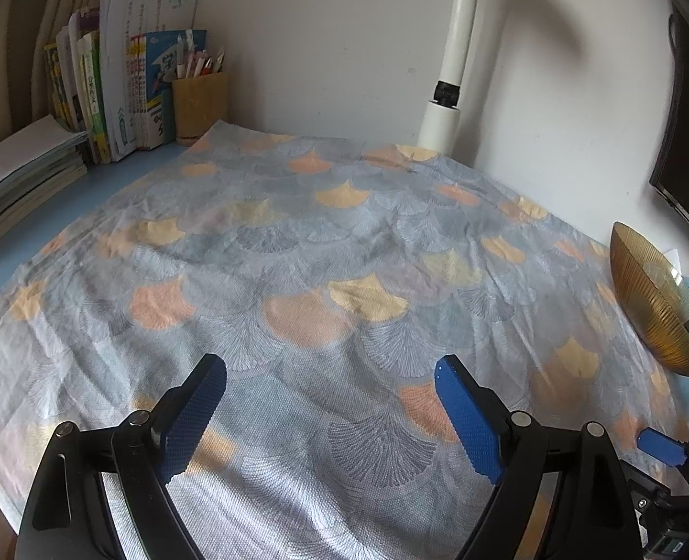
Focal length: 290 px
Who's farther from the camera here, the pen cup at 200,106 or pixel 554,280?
pen cup at 200,106
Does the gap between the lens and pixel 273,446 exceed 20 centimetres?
no
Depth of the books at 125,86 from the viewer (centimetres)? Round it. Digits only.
28
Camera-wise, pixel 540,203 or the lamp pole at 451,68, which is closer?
lamp pole at 451,68
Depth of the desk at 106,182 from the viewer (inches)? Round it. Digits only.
11
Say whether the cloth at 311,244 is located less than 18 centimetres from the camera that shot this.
no
